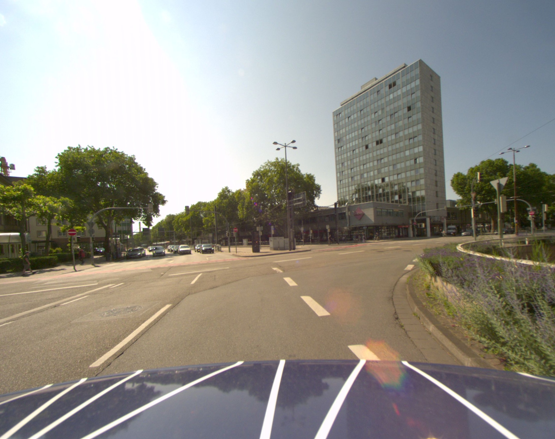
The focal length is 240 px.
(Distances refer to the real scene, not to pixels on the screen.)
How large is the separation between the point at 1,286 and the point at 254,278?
569 inches

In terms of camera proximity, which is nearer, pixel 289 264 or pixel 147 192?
pixel 289 264

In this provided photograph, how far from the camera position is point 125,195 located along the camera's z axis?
131 ft

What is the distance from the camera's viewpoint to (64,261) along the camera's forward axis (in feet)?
99.8

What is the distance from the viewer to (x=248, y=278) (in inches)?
395

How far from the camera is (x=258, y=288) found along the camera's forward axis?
7.94 metres

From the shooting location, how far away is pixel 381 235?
59557 millimetres

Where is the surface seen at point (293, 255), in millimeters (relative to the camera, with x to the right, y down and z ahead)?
(1521, 3440, 21991)

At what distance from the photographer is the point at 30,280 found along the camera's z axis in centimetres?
1560

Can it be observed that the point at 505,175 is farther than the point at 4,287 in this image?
Yes

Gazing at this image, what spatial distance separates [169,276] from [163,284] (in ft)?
7.42

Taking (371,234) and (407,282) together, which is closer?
(407,282)

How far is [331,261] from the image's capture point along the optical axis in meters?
14.5

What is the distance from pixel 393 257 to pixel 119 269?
67.7 feet

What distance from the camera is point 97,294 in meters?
8.45

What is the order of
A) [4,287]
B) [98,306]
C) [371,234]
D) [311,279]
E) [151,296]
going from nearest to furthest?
1. [98,306]
2. [151,296]
3. [311,279]
4. [4,287]
5. [371,234]

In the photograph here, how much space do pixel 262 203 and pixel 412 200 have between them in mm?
38788

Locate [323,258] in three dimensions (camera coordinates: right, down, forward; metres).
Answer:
(3.27, 2.74, 16.38)

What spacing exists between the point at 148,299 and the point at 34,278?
611 inches

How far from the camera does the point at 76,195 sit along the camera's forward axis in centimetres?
3683

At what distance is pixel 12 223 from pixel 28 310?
1982 inches

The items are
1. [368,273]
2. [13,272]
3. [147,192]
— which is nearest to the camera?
[368,273]

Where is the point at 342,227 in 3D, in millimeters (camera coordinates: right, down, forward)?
(16244, 2120, 58742)
